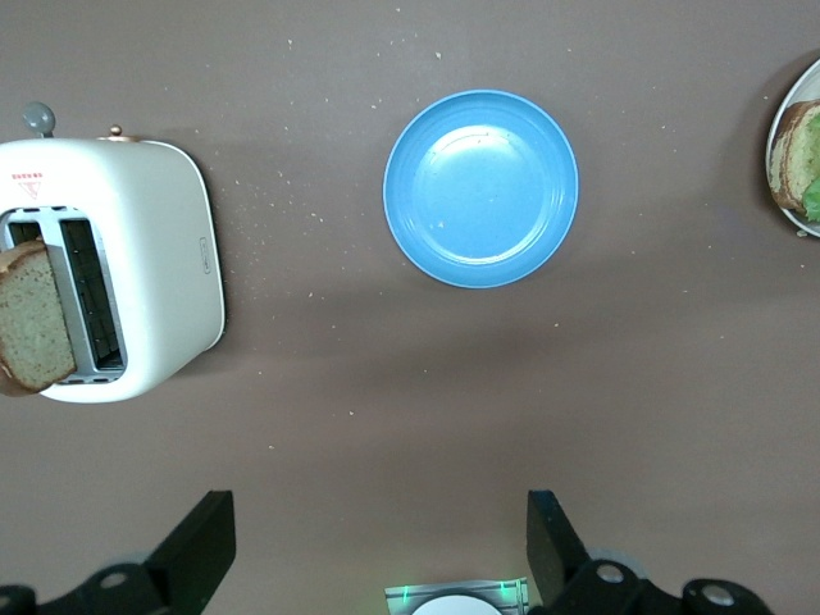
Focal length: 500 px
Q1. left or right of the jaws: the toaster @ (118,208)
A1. left

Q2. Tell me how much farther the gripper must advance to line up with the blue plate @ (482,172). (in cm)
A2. 37.0 cm

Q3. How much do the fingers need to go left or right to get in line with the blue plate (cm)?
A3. right by 8.1 cm

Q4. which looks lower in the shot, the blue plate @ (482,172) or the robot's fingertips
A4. the robot's fingertips

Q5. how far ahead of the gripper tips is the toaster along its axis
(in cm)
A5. 23.6 cm

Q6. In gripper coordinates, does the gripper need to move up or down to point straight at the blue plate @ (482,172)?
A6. up

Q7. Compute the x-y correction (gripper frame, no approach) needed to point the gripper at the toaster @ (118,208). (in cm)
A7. left by 22.4 cm and up by 12.5 cm

